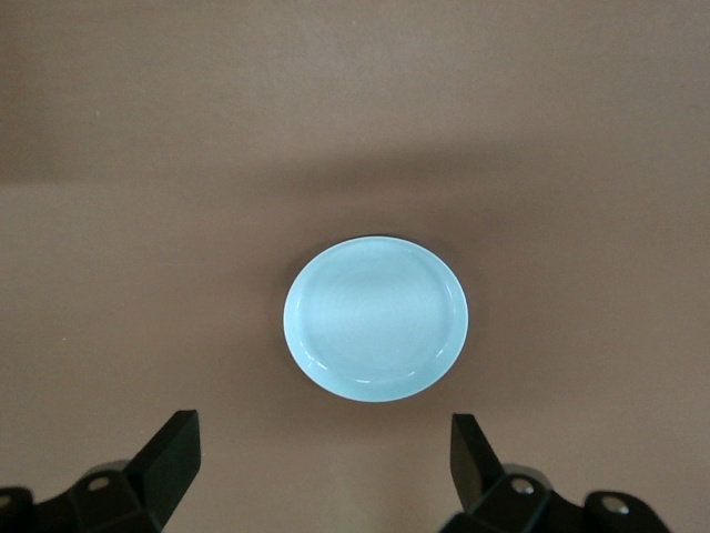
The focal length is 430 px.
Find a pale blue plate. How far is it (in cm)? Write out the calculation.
Position in the image: (375, 311)
Edge pixels: (284, 319), (467, 319)
Size in the image = 467 − 284 = 183 px
Physical size ≈ 18.5 cm
Distance from the camera = focal length × physical size ÷ size in the image = 430 × 18.5 ÷ 183 = 43.5 cm
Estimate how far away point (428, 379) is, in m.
0.454
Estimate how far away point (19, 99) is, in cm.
37.5
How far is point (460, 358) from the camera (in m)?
0.460
